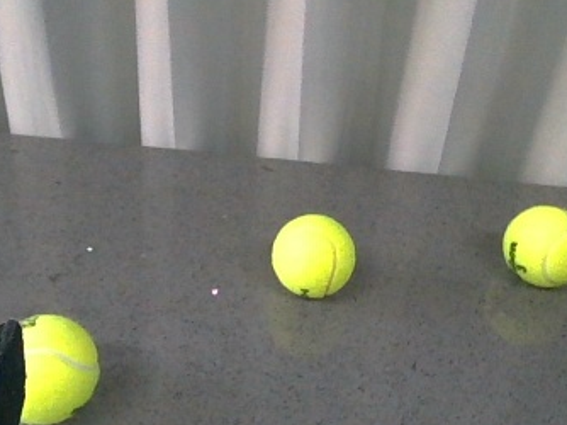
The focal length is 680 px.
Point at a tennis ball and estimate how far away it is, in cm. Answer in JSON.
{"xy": [311, 249], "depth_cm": 52.5}
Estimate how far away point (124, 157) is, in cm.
76.1
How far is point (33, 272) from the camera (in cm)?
56.5
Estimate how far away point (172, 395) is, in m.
0.457
